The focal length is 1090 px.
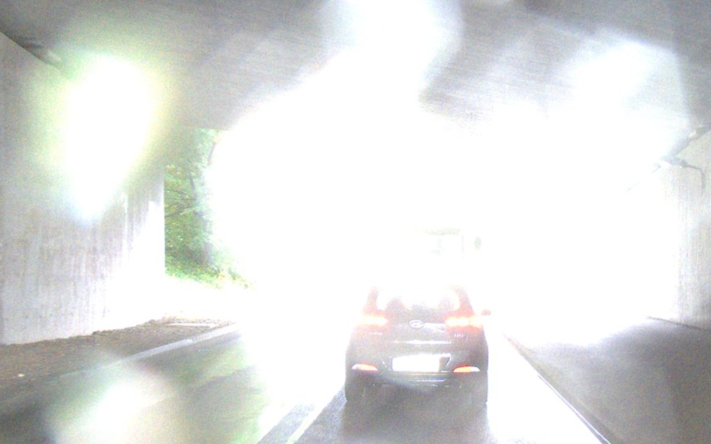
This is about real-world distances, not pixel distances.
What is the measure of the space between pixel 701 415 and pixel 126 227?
60.6ft

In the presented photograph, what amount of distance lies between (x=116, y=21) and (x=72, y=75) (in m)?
4.39

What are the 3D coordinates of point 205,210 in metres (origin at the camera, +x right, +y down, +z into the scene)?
(-4.93, -0.36, 36.43)

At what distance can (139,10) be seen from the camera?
19060 mm

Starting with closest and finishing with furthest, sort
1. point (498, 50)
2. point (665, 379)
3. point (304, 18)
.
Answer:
point (665, 379)
point (304, 18)
point (498, 50)

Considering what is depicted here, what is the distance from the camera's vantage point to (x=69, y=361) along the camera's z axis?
16922mm

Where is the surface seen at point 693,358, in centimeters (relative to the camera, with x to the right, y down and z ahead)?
(543, 209, 1708)

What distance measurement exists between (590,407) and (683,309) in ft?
58.5

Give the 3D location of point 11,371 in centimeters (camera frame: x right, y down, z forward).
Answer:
(-478, 199, 1552)

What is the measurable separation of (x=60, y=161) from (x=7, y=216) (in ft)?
9.79

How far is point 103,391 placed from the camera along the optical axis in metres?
13.9

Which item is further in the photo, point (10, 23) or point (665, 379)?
point (10, 23)

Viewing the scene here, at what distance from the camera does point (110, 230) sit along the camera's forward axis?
2526 cm

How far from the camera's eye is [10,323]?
19.3 meters

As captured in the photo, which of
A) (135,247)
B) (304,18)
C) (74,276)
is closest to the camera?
(304,18)

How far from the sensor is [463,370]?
39.8 ft

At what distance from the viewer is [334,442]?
9.85m

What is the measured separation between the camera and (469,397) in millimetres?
11989

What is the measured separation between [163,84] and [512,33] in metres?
8.75

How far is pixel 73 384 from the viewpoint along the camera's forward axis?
1489cm

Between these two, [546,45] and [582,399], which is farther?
[546,45]

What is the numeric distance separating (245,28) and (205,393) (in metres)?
8.14

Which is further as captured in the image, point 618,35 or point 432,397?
point 618,35
